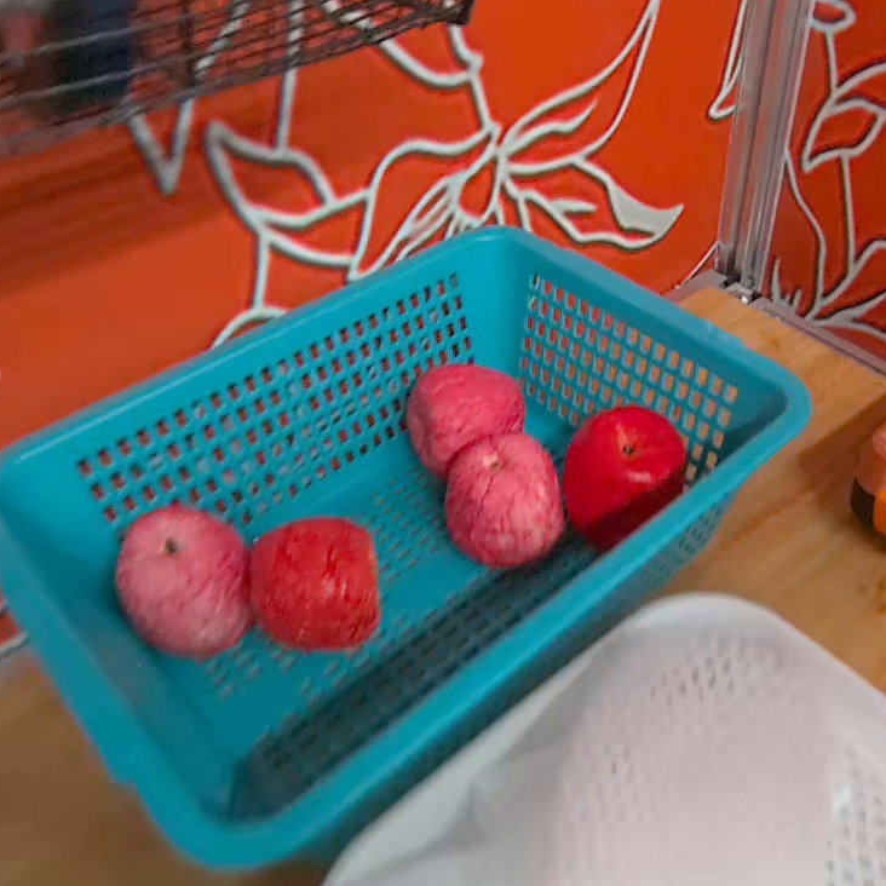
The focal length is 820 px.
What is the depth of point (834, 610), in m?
0.46
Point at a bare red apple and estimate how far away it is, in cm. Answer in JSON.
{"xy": [464, 401], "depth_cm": 48.0}
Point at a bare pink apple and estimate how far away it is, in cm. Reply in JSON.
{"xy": [180, 576], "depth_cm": 40.0}
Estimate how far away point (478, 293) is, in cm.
54.2
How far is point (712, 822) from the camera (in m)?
0.28
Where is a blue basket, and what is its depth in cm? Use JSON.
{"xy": [270, 743], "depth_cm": 40.6}
